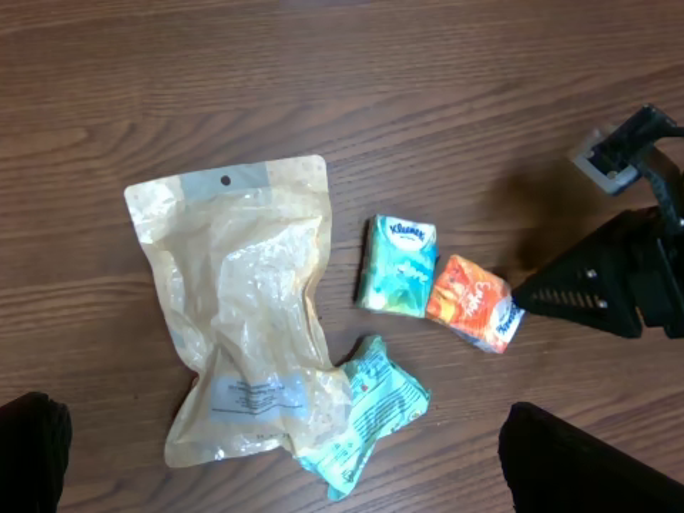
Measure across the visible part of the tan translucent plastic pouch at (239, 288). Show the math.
Actual span ≈ 21.5 cm
Edges: (223, 169), (261, 451)
Span in the image = sqrt((261 - 223)^2 + (451 - 169)^2) = 285 px
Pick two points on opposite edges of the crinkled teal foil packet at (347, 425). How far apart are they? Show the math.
Actual span ≈ 10.8 cm
Edges: (307, 468), (401, 369)
Span in the image = sqrt((401 - 307)^2 + (468 - 369)^2) = 137 px
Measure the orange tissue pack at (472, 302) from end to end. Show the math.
Actual span ≈ 7.4 cm
Edges: (436, 281), (516, 329)
Span in the image = sqrt((516 - 436)^2 + (329 - 281)^2) = 93 px
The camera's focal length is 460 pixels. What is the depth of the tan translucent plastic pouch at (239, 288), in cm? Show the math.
Depth = focal length * actual span / span in the image = 460 * 21.5 / 285 = 34.7 cm
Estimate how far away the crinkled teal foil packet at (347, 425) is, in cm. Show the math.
Depth = focal length * actual span / span in the image = 460 * 10.8 / 137 = 36.3 cm
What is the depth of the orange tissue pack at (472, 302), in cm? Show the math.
Depth = focal length * actual span / span in the image = 460 * 7.4 / 93 = 36.6 cm
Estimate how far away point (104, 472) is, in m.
0.365
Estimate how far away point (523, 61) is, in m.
0.404
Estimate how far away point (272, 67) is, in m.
0.387
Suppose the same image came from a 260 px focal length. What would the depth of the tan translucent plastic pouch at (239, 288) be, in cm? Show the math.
Depth = focal length * actual span / span in the image = 260 * 21.5 / 285 = 19.6 cm
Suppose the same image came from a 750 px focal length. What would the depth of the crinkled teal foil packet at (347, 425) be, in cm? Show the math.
Depth = focal length * actual span / span in the image = 750 * 10.8 / 137 = 59.1 cm
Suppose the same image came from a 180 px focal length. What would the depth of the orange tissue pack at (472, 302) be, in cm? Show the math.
Depth = focal length * actual span / span in the image = 180 * 7.4 / 93 = 14.3 cm
